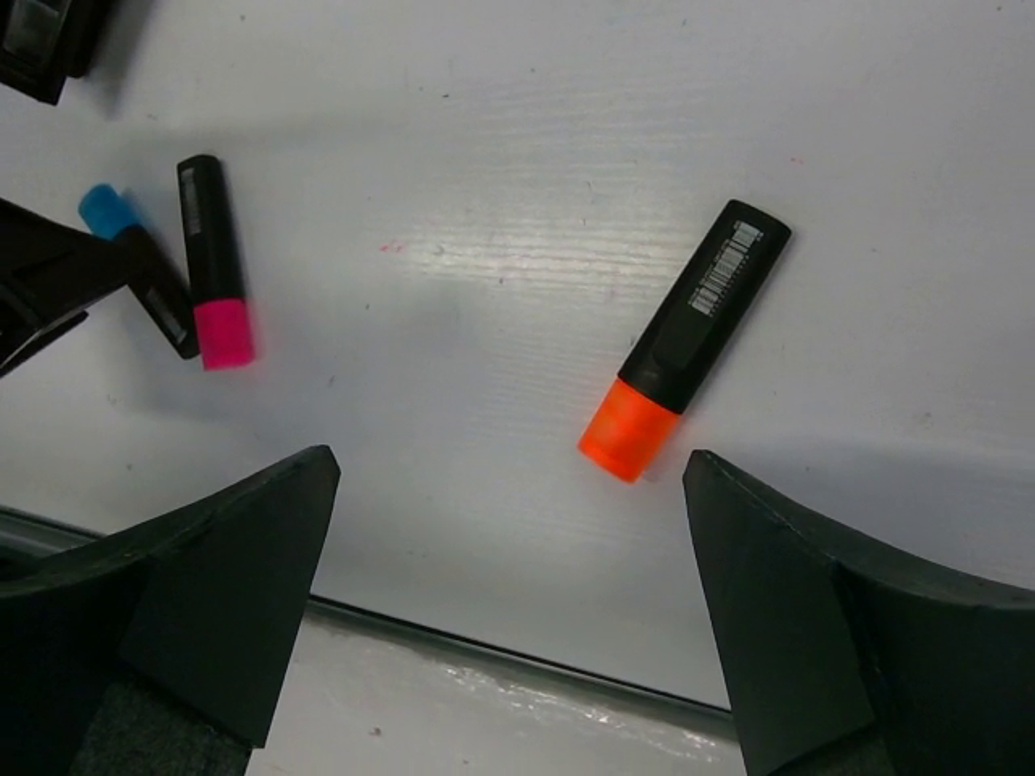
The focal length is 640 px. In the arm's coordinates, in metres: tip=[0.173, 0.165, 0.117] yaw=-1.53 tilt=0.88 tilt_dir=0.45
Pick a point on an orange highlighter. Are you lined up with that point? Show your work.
Orange highlighter: pixel (673, 356)
Spot straight below the gripper: (624, 417)
Gap right in the image ≈ 0.017 m
Gap up in the image ≈ 0.022 m
Image right, in the arm's axes = (cos(yaw), sin(yaw)) = (cos(-1.53), sin(-1.53)) = (0.041, -0.999)
Image up, in the arm's axes = (-sin(yaw), cos(yaw)) = (0.999, 0.041)
Move = gap right · image right + gap up · image up = 0.017 · (0.041, -0.999) + 0.022 · (0.999, 0.041) = (0.023, -0.016) m
Target = tip + move = (0.173, 0.165) + (0.023, -0.016) = (0.196, 0.149) m
Distance to move = √(0.023² + (-0.016)²) = 0.028 m
Lined up (within 0.02 m)? 0.028 ≥ 0.02, so no
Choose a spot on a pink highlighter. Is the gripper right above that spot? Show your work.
Pink highlighter: pixel (214, 259)
Spot straight below the gripper: (624, 417)
Gap right in the image ≈ -0.206 m
Gap up in the image ≈ 0.065 m
Image right, in the arm's axes = (cos(yaw), sin(yaw)) = (cos(-1.53), sin(-1.53)) = (0.041, -0.999)
Image up, in the arm's axes = (-sin(yaw), cos(yaw)) = (0.999, 0.041)
Move = gap right · image right + gap up · image up = -0.206 · (0.041, -0.999) + 0.065 · (0.999, 0.041) = (0.056, 0.208) m
Target = tip + move = (0.173, 0.165) + (0.056, 0.208) = (0.229, 0.373) m
Distance to move = √(0.056² + 0.208²) = 0.215 m
Lined up (within 0.02 m)? 0.215 ≥ 0.02, so no
